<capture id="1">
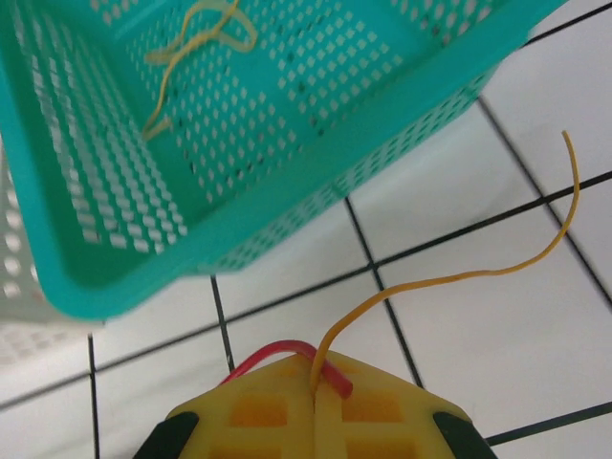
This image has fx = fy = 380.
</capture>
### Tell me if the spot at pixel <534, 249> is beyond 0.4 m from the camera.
no

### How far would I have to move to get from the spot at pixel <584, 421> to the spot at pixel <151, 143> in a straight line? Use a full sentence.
A straight line from the spot at pixel <584, 421> to the spot at pixel <151, 143> would be 0.314 m long.

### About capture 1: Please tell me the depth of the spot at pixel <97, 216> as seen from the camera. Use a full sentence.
From the lens, the spot at pixel <97, 216> is about 0.184 m away.

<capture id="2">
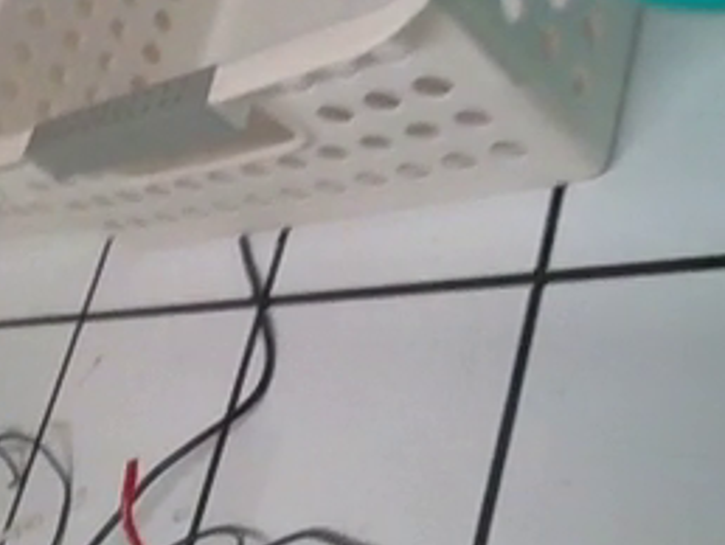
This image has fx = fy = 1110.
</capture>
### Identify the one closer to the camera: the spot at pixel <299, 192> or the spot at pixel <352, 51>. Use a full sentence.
Comparing the spot at pixel <299, 192> and the spot at pixel <352, 51>, the smaller distance from the camera belongs to the spot at pixel <352, 51>.

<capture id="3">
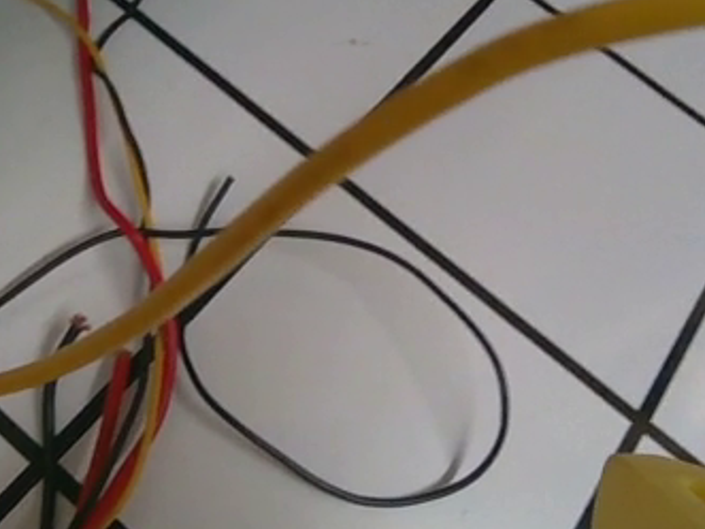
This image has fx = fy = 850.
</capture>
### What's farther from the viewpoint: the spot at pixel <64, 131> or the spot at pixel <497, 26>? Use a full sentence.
Ranking the spot at pixel <64, 131> and the spot at pixel <497, 26> by depth, the farther comes out as the spot at pixel <497, 26>.

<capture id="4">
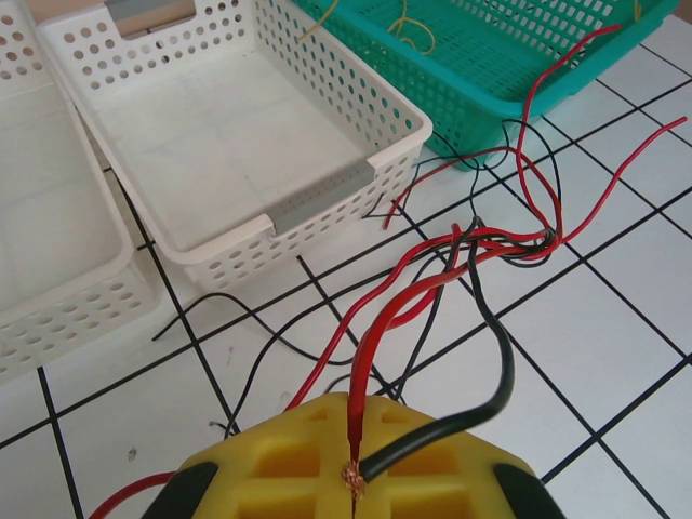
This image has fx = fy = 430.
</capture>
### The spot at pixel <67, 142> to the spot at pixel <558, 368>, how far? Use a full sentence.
The spot at pixel <67, 142> and the spot at pixel <558, 368> are 0.469 m apart.

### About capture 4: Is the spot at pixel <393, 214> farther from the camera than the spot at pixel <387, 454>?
yes

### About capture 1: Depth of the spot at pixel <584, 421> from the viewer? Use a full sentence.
Measured from the camera, the spot at pixel <584, 421> is 0.169 m away.

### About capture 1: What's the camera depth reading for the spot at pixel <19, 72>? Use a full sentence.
In camera coordinates, the spot at pixel <19, 72> has a depth of 0.216 m.

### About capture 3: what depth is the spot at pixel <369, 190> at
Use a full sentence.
From where the picture was taken, the spot at pixel <369, 190> is about 0.221 m away.

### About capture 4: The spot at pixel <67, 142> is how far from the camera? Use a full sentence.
From the look of it, the spot at pixel <67, 142> is 0.404 m from the camera.

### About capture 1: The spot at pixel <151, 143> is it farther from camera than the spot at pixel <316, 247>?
yes

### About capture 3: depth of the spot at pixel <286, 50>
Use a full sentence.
The spot at pixel <286, 50> is at a depth of 0.232 m.

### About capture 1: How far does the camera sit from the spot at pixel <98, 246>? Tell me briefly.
The depth of the spot at pixel <98, 246> is 0.171 m.

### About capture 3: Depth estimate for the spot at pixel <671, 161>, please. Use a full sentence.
The spot at pixel <671, 161> lies at roughly 0.256 m from the camera.

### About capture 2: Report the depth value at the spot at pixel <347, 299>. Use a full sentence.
Seen from the camera, the spot at pixel <347, 299> lies at a depth of 0.321 m.

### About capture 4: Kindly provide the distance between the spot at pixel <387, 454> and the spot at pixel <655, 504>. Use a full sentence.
Going straight from the spot at pixel <387, 454> to the spot at pixel <655, 504> covers 0.296 m.

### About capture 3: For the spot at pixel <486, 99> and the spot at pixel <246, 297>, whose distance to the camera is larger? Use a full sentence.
Between the spot at pixel <486, 99> and the spot at pixel <246, 297>, the more distant from the lens is the spot at pixel <486, 99>.

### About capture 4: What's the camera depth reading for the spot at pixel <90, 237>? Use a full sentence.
The image puts the spot at pixel <90, 237> at a depth of 0.350 m.

